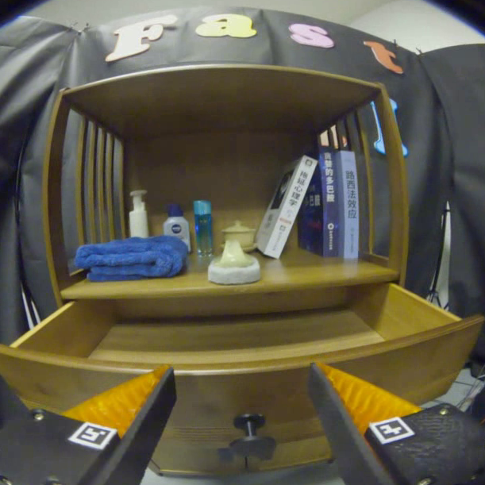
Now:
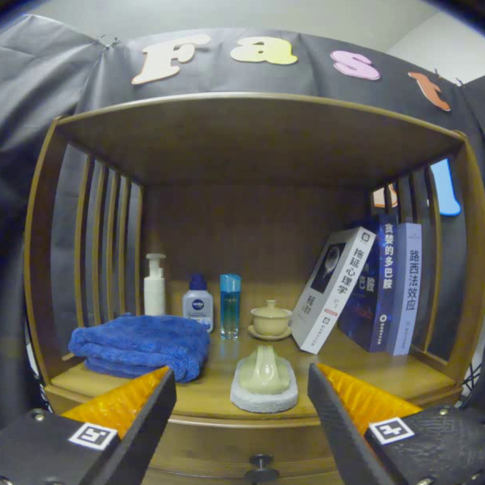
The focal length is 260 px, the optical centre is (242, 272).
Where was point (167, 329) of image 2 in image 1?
[153, 240]
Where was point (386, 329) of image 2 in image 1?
[335, 236]
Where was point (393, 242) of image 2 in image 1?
[332, 166]
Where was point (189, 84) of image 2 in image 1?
[158, 58]
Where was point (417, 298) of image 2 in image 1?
[357, 208]
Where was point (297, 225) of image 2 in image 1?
[255, 162]
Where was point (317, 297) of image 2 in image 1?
[275, 213]
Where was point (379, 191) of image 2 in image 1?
[324, 133]
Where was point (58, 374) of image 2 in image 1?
[67, 287]
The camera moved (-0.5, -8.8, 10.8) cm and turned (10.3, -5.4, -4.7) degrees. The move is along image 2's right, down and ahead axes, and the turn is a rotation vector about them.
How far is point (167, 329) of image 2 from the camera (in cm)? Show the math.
Same point in image 1: (153, 240)
Lens distortion: too large to triangulate
Depth by eye ≈ 35.7 cm
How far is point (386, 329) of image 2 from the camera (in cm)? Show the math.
Same point in image 1: (335, 236)
Lens distortion: too large to triangulate
Depth by eye ≈ 38.7 cm
